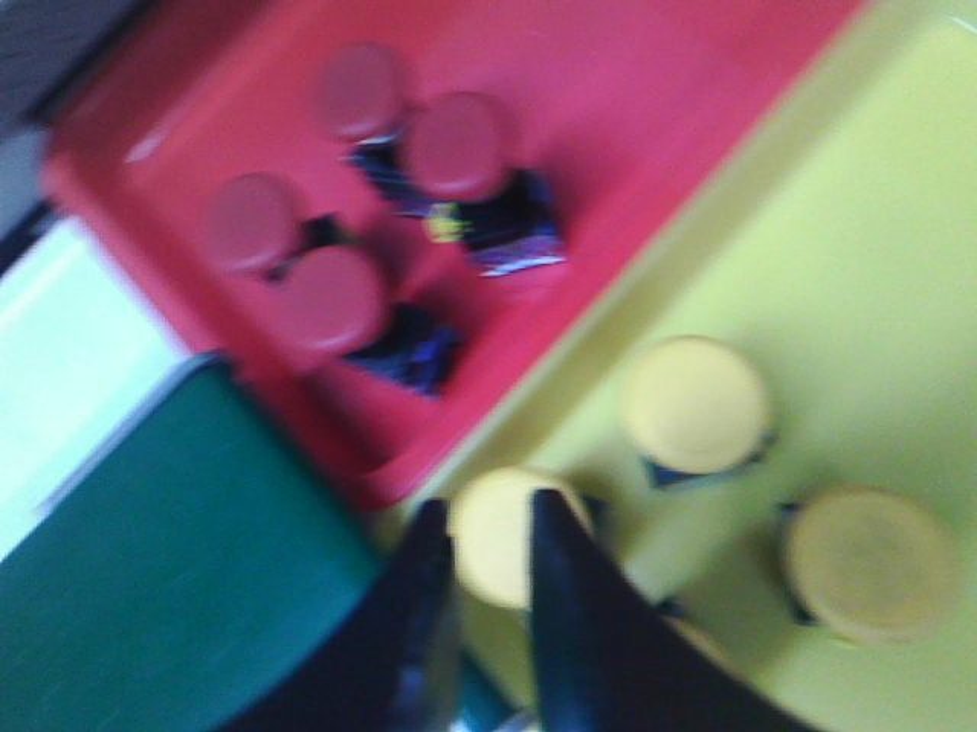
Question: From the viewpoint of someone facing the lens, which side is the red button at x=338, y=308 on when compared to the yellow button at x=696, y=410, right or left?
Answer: right

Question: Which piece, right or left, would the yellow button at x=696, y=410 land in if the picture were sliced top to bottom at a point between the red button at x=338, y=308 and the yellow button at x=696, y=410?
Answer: right

